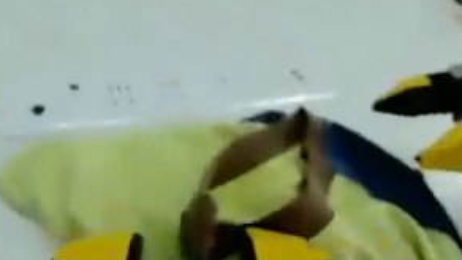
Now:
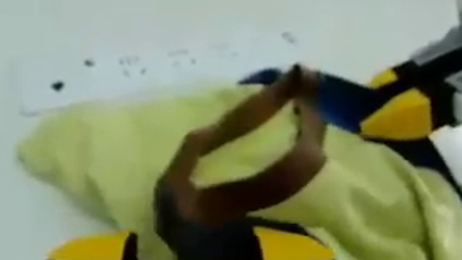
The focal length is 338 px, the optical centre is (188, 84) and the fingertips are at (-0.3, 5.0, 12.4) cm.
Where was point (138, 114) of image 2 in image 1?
[128, 148]
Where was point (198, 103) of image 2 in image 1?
[195, 139]
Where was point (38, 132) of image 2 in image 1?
[16, 160]
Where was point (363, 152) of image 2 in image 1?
[369, 208]
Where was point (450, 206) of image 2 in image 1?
out of view
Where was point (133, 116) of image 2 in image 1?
[122, 149]
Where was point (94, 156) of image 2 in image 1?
[76, 191]
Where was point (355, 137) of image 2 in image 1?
[362, 190]
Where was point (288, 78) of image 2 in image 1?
[294, 121]
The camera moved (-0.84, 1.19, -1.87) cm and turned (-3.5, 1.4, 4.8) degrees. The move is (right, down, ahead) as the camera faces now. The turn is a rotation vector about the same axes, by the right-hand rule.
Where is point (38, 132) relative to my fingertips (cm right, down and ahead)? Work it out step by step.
Match in image 1: (16, 160)
Lens distortion: too large to triangulate
Estimated depth ~ 19.1 cm
Right of the camera ~ -9.1 cm
Down from the camera ~ 2.9 cm
Offset = (right, down, depth) - fingertips = (-9.1, 2.9, 19.1) - (-0.3, 5.0, 12.4) = (-8.8, -2.1, 6.7) cm
If I closed now, would that point be between the fingertips? no
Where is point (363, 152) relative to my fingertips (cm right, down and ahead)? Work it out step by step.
Match in image 1: (369, 208)
Lens distortion: too large to triangulate
Estimated depth ~ 17.6 cm
Right of the camera ~ 10.3 cm
Down from the camera ~ 4.0 cm
Offset = (right, down, depth) - fingertips = (10.3, 4.0, 17.6) - (-0.3, 5.0, 12.4) = (10.6, -1.0, 5.2) cm
If I closed now, would that point be between the fingertips? no
